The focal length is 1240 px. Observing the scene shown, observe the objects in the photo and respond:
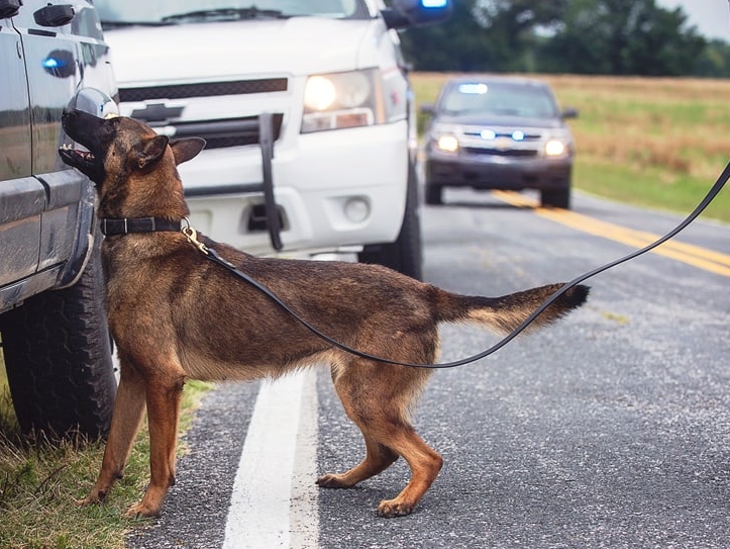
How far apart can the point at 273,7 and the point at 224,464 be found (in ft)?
12.3

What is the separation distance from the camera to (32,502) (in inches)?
150

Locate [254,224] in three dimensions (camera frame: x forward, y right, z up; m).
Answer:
(6.70, -0.60, 0.27)

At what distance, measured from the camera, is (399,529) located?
3.75 metres

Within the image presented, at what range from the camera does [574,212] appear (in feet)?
57.9

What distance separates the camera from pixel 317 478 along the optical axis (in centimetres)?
431

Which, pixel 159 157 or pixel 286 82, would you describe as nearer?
pixel 159 157

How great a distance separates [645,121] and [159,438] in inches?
1986

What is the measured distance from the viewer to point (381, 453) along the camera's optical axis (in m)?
4.23

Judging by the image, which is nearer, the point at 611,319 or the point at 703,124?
the point at 611,319

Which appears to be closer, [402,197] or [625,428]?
[625,428]

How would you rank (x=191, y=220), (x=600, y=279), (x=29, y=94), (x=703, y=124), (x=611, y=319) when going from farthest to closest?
(x=703, y=124), (x=600, y=279), (x=611, y=319), (x=191, y=220), (x=29, y=94)

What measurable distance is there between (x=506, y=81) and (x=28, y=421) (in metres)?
15.1

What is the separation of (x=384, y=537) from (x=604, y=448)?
1.33m

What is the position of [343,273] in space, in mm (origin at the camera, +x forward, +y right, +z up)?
(4117, -71, 3)

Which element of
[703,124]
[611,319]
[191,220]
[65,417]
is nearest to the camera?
[65,417]

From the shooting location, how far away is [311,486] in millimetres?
4236

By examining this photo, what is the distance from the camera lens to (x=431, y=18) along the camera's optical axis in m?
7.87

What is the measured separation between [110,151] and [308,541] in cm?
141

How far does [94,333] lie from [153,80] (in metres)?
2.57

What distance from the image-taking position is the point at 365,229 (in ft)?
22.2

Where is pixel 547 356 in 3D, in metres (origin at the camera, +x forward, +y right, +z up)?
(6.67, 0.98, -0.44)

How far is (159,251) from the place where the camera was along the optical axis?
407 cm
